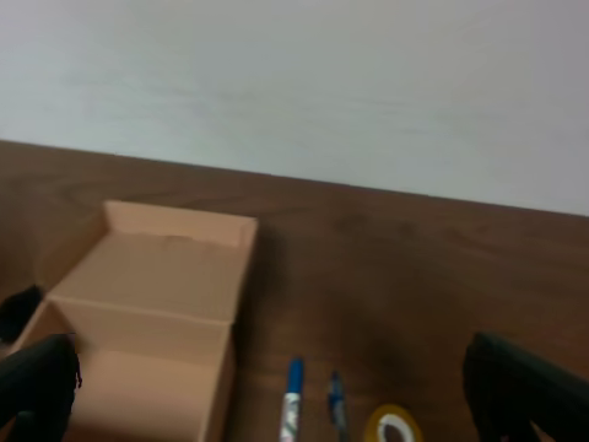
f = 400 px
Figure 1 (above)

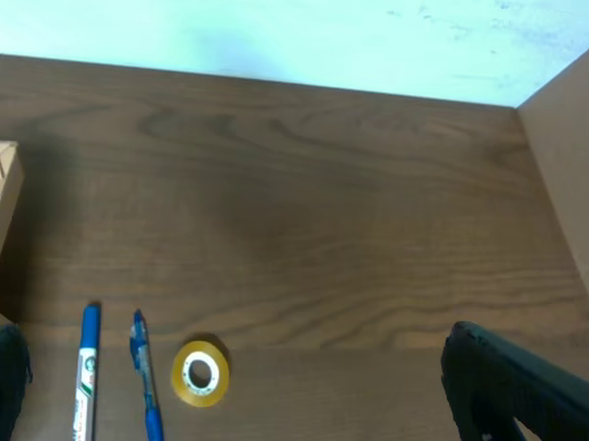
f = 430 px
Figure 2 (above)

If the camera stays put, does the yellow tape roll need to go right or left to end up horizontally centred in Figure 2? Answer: right
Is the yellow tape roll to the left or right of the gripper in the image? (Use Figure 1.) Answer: right
